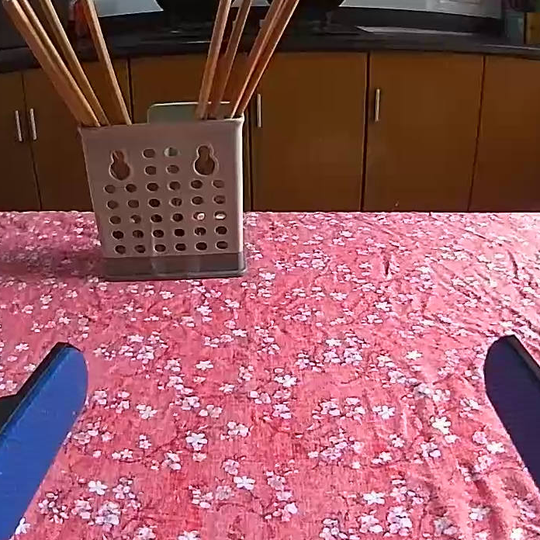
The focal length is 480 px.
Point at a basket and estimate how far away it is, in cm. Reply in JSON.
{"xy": [164, 183], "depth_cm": 38.1}
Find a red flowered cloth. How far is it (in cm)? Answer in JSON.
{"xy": [289, 502], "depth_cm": 21.5}
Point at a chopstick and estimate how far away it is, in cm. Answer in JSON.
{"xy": [203, 113], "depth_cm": 36.1}
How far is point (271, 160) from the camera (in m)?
1.584
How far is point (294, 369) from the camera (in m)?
0.313
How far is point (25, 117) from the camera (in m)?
1.434
